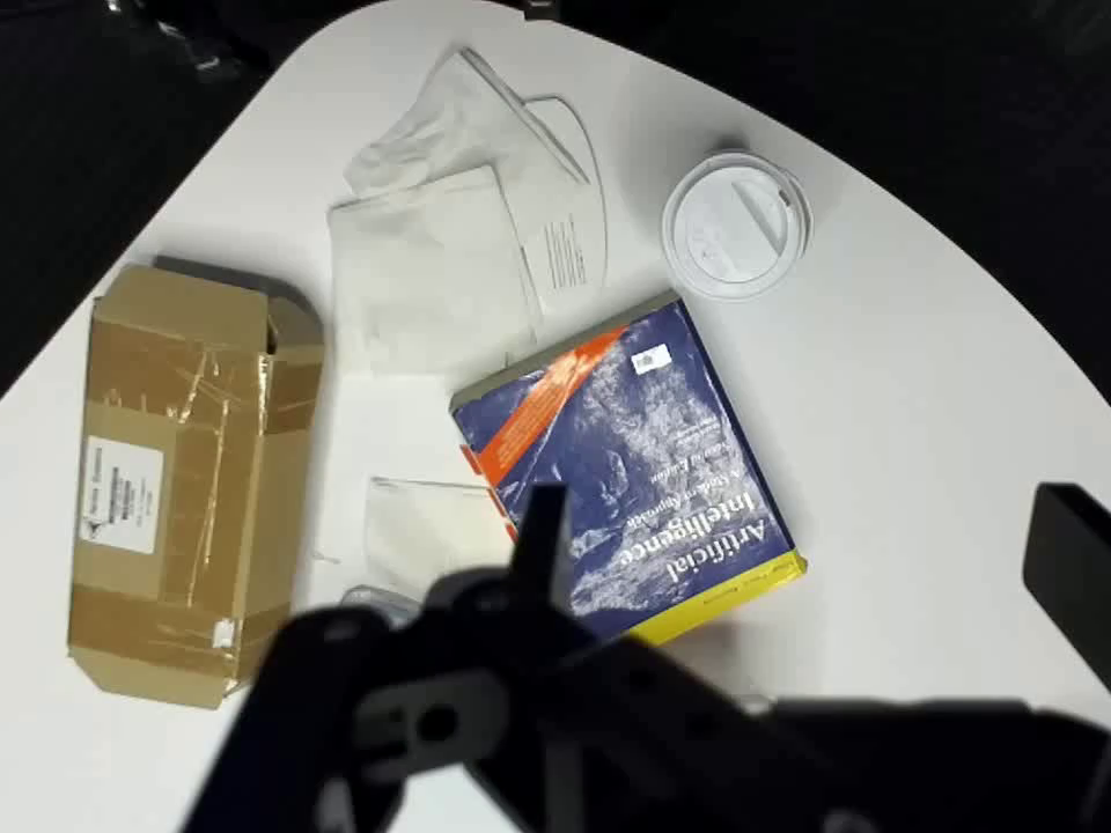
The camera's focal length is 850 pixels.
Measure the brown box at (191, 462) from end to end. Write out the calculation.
Actual size ≈ 30.7 cm
Edge pixels: (162, 699), (214, 281)
Size in the image = sqrt((214 - 162)^2 + (699 - 281)^2) = 421 px
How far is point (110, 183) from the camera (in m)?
1.29
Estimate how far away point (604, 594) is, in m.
0.66
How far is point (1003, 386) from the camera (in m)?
0.70
